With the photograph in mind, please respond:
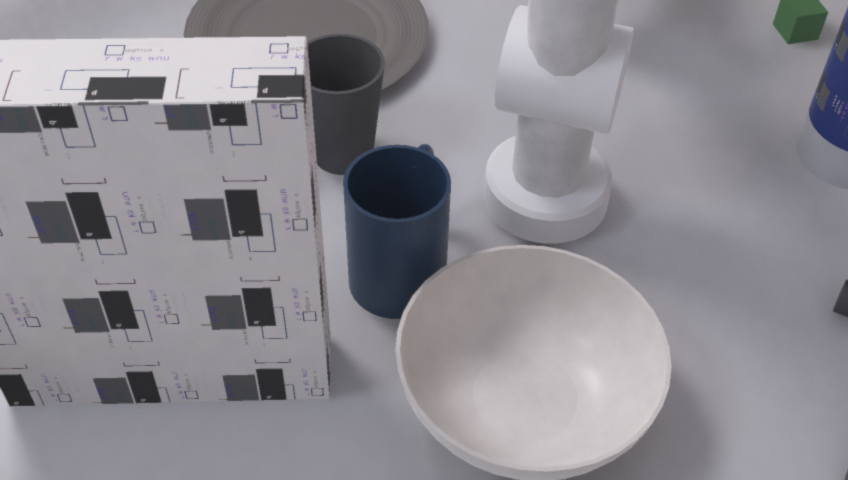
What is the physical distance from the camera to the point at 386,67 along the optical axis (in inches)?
39.12

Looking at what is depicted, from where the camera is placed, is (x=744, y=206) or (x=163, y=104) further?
(x=744, y=206)

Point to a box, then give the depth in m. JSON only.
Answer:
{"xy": [160, 222], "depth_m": 0.623}

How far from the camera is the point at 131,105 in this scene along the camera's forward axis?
55.5 cm

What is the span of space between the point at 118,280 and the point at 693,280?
441 mm

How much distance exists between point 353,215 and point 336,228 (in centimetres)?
12.7

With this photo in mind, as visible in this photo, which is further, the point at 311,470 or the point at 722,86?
the point at 722,86

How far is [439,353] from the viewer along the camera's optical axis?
0.776 meters

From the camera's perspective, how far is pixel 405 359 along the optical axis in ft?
2.422

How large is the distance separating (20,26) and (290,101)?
1.959 ft

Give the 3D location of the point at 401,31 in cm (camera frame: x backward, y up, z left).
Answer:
(-103.0, 19.9, 2.2)

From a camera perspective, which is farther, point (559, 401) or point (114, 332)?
point (559, 401)

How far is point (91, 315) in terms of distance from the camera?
0.686 m

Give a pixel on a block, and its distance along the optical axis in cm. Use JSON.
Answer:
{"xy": [800, 20], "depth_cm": 102.5}

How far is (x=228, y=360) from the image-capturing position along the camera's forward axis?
0.729 metres

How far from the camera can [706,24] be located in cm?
106.4

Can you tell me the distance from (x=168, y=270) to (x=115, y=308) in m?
0.053

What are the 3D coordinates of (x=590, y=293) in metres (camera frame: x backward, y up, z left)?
(-0.789, -0.039, -0.122)

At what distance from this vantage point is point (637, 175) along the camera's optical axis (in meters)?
0.924
